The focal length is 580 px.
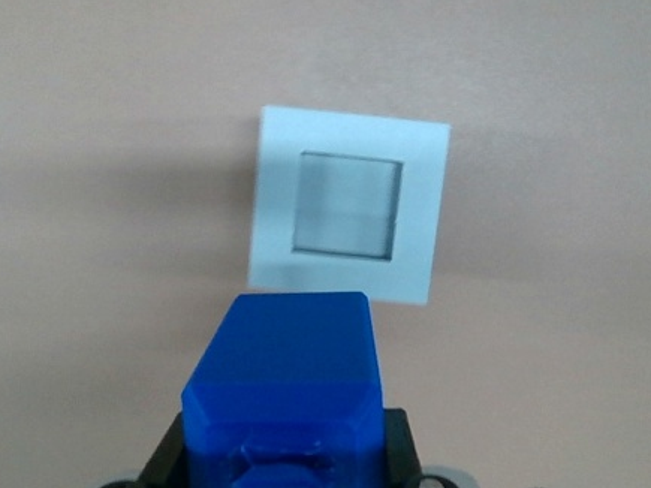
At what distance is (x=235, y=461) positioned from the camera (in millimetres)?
133

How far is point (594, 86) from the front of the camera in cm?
34.5

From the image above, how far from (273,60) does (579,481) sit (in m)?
0.341

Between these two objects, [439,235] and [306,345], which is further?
[439,235]

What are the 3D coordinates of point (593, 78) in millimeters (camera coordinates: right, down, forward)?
(163, -101, 345)

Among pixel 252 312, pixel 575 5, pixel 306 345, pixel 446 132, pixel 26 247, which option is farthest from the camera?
pixel 26 247

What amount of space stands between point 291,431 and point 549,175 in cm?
28.0

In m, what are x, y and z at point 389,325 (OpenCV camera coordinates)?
(0.041, 0.052, 0.370)

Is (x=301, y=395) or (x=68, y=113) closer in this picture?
(x=301, y=395)

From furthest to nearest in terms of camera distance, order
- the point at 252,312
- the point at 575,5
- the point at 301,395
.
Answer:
1. the point at 575,5
2. the point at 252,312
3. the point at 301,395

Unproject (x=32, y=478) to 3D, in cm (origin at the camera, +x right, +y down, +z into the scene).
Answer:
(-19.4, 15.5, 38.6)

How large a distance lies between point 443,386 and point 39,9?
1.118ft

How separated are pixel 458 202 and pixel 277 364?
9.32 inches

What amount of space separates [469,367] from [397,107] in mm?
173

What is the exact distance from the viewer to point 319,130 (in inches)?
10.73

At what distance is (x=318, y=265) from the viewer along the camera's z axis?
28.3 cm

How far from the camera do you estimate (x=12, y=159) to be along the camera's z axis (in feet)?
1.153

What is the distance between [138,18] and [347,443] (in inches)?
11.69

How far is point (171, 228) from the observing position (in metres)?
0.359

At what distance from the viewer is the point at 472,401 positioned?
37.9cm

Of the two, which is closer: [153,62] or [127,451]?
[153,62]

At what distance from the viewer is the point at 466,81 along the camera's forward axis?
1.131ft

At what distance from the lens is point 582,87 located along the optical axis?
0.346m
